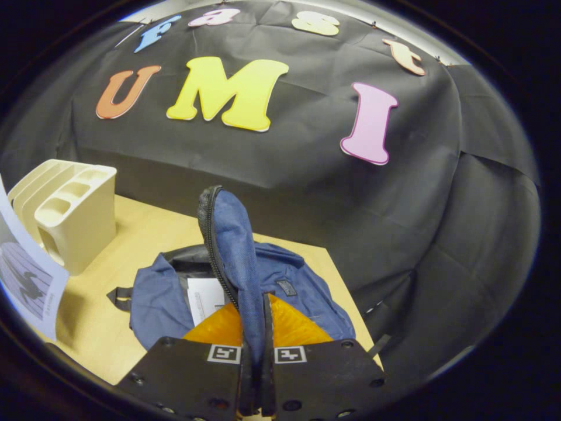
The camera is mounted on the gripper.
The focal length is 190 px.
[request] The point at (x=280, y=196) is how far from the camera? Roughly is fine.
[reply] about 23 in
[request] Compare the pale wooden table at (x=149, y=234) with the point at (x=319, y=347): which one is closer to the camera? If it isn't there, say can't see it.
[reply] the point at (x=319, y=347)
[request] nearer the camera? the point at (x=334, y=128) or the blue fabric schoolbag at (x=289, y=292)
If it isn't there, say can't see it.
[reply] the blue fabric schoolbag at (x=289, y=292)
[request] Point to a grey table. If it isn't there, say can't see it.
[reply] can't see it
